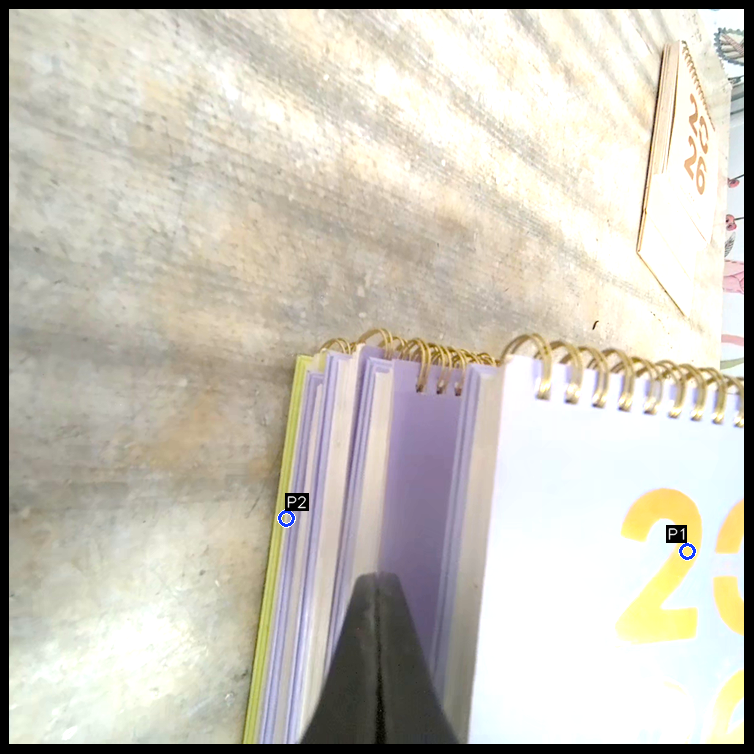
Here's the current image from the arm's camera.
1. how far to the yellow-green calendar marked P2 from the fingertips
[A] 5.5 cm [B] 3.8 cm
[A] 5.5 cm
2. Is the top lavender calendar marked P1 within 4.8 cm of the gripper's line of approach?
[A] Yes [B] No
[B] No
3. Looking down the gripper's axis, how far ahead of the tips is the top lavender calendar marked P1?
2.2 cm
